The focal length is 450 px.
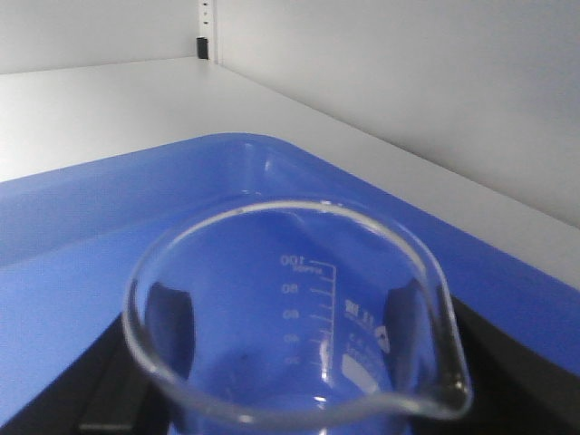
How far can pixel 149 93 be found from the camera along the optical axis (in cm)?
40.9

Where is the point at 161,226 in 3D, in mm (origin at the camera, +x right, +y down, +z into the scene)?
(-65, 12, 227)

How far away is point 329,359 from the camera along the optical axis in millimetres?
123

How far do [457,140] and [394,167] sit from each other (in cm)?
4.7

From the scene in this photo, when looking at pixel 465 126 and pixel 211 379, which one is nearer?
pixel 211 379

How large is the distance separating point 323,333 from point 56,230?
134mm

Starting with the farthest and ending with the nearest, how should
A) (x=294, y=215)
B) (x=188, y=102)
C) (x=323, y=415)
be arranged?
(x=188, y=102) > (x=294, y=215) > (x=323, y=415)

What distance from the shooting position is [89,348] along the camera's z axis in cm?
8.3

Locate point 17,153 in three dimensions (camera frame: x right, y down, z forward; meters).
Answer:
(-0.175, -0.032, 0.290)

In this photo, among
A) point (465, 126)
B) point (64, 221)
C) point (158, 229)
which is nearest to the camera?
point (64, 221)

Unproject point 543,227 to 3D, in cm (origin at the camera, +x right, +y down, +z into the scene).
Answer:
(15.3, 1.5, 27.4)

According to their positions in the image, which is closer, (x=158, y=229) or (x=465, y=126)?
(x=158, y=229)

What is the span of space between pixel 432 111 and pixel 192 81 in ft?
0.800

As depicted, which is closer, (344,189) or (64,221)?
(64,221)

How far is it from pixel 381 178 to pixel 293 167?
0.086 m

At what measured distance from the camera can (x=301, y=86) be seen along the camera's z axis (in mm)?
426

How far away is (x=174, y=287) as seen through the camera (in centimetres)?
10.1

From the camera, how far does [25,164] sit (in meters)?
0.279

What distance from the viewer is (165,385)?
0.076m

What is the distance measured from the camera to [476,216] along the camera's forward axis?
277mm

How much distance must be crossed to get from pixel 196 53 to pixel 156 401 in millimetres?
508

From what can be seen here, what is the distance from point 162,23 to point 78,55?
0.095 m

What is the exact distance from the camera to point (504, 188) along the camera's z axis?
0.997 ft
